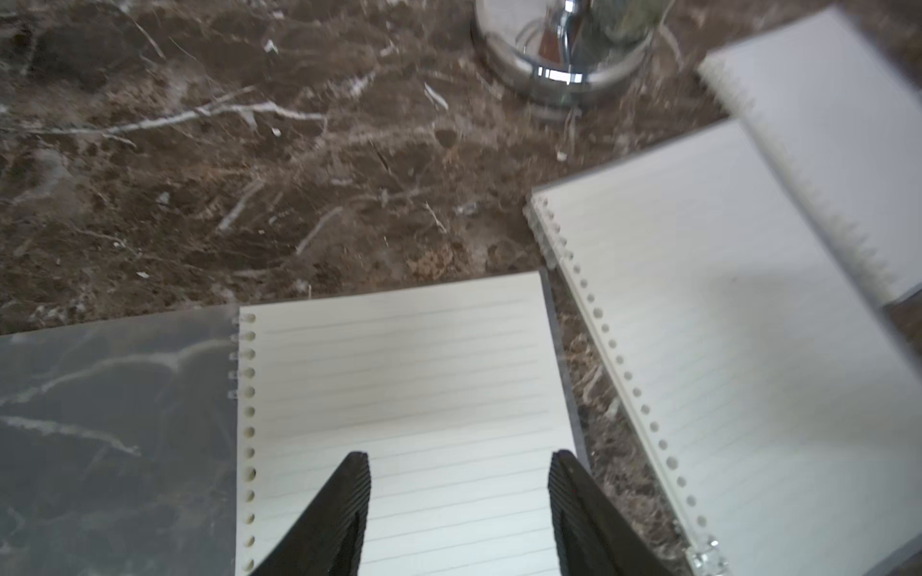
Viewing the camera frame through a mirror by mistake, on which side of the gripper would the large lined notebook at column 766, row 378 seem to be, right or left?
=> Left.
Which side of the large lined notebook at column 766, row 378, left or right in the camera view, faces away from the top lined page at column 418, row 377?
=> Right.
